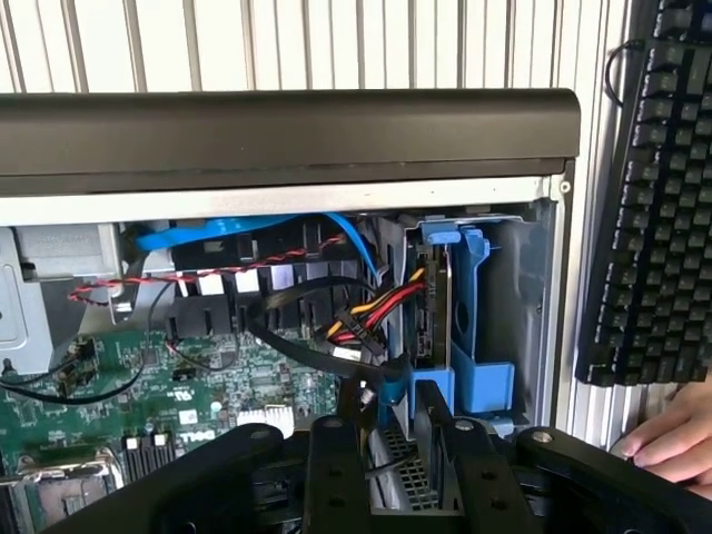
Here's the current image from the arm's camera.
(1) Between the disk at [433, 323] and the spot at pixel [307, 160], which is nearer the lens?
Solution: spot at pixel [307, 160]
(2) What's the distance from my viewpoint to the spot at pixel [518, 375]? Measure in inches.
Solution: 9.5
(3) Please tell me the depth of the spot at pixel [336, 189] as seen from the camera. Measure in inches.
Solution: 7.1
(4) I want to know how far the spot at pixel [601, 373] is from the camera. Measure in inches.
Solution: 15.4
